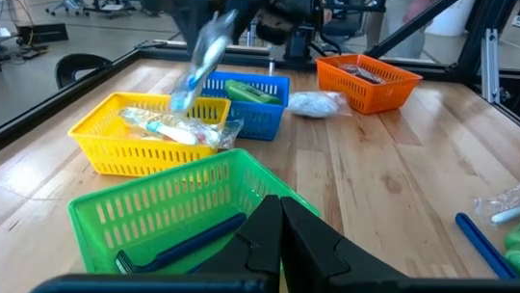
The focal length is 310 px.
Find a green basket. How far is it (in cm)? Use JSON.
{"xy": [138, 217], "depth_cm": 25.8}
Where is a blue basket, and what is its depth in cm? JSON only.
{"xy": [262, 115], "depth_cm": 40.3}
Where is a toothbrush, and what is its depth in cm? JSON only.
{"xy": [508, 215], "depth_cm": 31.0}
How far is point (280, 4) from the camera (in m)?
0.288
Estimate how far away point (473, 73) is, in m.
0.654
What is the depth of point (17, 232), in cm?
27.6
